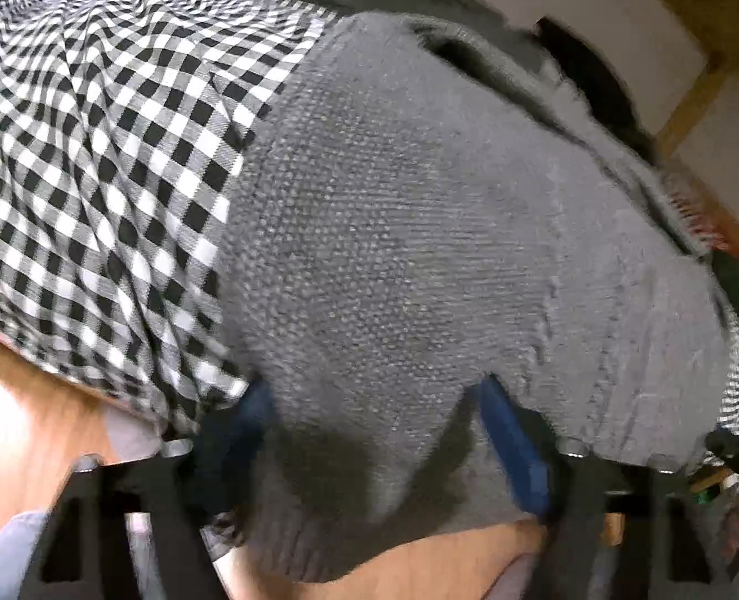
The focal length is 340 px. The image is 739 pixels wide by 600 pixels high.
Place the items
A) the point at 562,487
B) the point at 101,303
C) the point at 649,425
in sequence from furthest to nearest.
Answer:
the point at 649,425 → the point at 101,303 → the point at 562,487

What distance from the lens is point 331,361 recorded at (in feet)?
0.352

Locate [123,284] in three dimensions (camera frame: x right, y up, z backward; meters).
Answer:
(-0.083, 0.005, -0.095)

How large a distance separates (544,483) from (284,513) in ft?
0.276

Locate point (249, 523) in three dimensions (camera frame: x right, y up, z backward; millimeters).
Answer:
(-44, -81, -100)

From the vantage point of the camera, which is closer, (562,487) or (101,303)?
(562,487)

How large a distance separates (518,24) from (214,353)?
1.475 metres

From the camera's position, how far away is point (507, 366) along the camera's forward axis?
0.417 ft

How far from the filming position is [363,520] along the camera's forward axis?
0.114 m

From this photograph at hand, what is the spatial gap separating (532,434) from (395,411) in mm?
50

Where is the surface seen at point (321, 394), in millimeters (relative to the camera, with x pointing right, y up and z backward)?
(-15, -30, -106)

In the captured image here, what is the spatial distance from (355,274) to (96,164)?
0.343 feet

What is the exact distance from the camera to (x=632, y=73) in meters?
0.922

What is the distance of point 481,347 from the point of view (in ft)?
0.405

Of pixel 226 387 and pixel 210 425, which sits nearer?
pixel 210 425

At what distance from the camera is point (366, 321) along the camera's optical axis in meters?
0.110

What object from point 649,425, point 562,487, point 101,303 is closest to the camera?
point 562,487

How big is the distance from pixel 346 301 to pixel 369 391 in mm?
32

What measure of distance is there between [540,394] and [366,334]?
3.30 inches

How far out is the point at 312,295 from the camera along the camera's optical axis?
10.4 centimetres

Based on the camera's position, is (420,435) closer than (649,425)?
Yes

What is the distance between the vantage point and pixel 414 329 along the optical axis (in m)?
0.115

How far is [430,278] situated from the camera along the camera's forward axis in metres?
0.117
